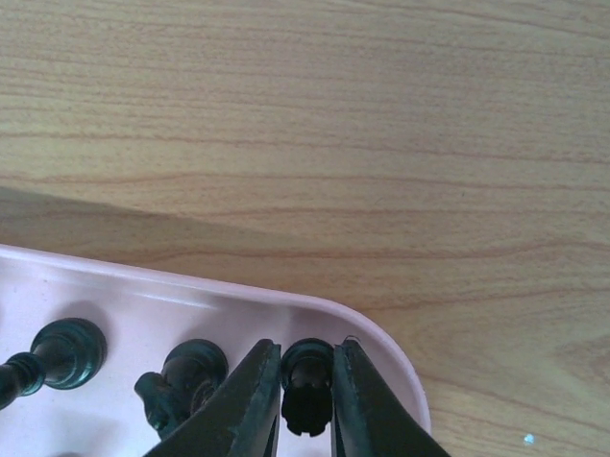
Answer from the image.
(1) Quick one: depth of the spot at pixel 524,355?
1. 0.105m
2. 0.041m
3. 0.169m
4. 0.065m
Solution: 1
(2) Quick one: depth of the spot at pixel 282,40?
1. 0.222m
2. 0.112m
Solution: 2
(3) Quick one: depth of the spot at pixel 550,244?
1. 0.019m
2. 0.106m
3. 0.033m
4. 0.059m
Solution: 2
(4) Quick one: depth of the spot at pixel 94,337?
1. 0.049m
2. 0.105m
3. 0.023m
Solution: 2
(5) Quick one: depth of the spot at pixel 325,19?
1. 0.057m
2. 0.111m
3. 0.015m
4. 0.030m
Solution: 2
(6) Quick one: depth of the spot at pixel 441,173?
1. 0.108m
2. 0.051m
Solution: 1
